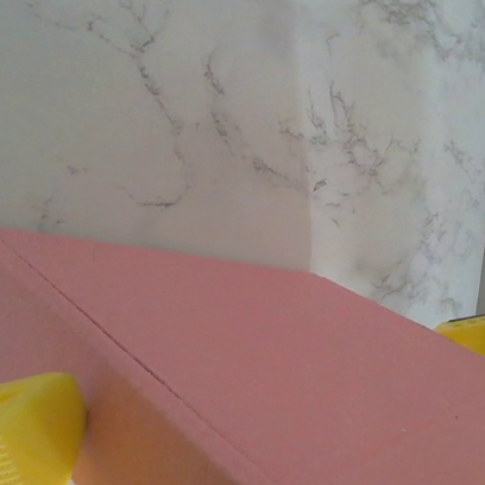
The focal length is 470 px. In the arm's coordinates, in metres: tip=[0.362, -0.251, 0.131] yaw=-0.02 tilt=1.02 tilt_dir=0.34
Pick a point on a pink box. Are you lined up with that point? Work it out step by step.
Pink box: at (246, 388)
Where the gripper would land, going straight down: (274, 386)
Error right in the picture ~ -0.003 m
Error up in the picture ~ -0.001 m
Picture right, in the arm's axes = (cos(yaw), sin(yaw)) = (cos(-0.02), sin(-0.02)) = (1.000, -0.020)
Picture up, in the arm's axes = (-sin(yaw), cos(yaw)) = (0.020, 1.000)
Move = error right * picture right + error up * picture up = -0.003 * (1.000, -0.020) + (-0.001) * (0.020, 1.000) = (-0.003, -0.001) m
Goal = tip + move = (0.362, -0.251) + (-0.003, -0.001) = (0.359, -0.252) m
Distance to move = sqrt((-0.003)**2 + (-0.001)**2) = 0.003 m
Lined up (within 0.02 m)? 0.003 < 0.02, so yes
